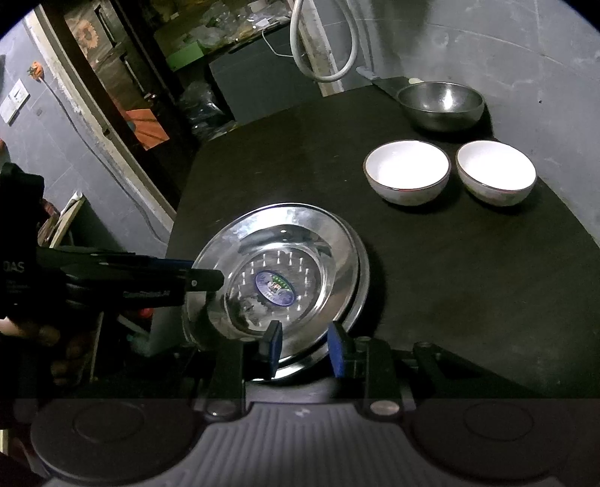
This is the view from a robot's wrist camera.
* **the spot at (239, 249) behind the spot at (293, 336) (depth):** 6 centimetres
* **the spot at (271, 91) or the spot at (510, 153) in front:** The spot at (510, 153)
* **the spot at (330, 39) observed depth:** 58 centimetres
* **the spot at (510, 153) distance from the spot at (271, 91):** 106 centimetres
